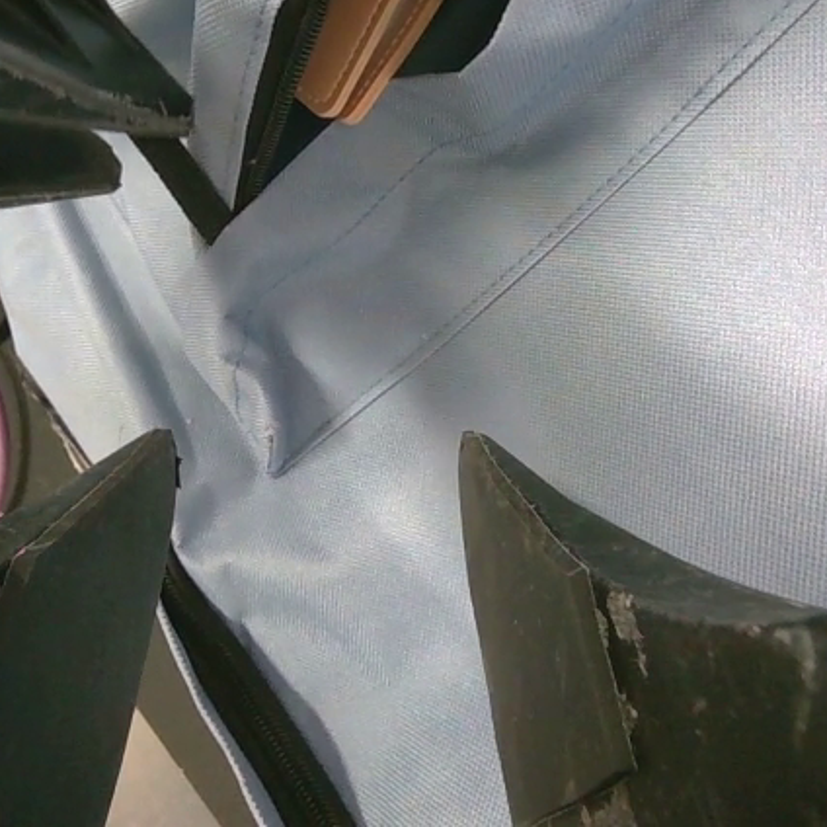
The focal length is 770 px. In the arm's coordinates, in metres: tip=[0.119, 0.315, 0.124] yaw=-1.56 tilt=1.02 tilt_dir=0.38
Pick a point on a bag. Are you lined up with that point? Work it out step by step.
Bag: at (630, 233)
Where the gripper would land, going straight down: (438, 435)
Gap right in the image ≈ 0.049 m
Gap up in the image ≈ 0.048 m
Image right, in the arm's axes = (cos(yaw), sin(yaw)) = (cos(-1.56), sin(-1.56)) = (0.011, -1.000)
Image up, in the arm's axes = (-sin(yaw), cos(yaw)) = (1.000, 0.011)
Move = gap right × image right + gap up × image up = 0.049 × (0.011, -1.000) + 0.048 × (1.000, 0.011) = (0.049, -0.048) m
Target = tip + move = (0.119, 0.315) + (0.049, -0.048) = (0.168, 0.267) m
Length of the move = √(0.049² + (-0.048)²) = 0.069 m
Lined up (within 0.02 m)? 0.069 ≥ 0.02, so no
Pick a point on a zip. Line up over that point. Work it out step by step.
Zip: at (301, 16)
Where the gripper would land, going straight down: (438, 435)
Gap right in the image ≈ -0.005 m
Gap up in the image ≈ 0.089 m
Image right, in the arm's axes = (cos(yaw), sin(yaw)) = (cos(-1.56), sin(-1.56)) = (0.011, -1.000)
Image up, in the arm's axes = (-sin(yaw), cos(yaw)) = (1.000, 0.011)
Move = gap right × image right + gap up × image up = -0.005 × (0.011, -1.000) + 0.089 × (1.000, 0.011) = (0.089, 0.006) m
Target = tip + move = (0.119, 0.315) + (0.089, 0.006) = (0.208, 0.321) m
Length of the move = √(0.089² + 0.006²) = 0.089 m
Lined up before moving (within 0.02 m)? 0.089 ≥ 0.02, so no
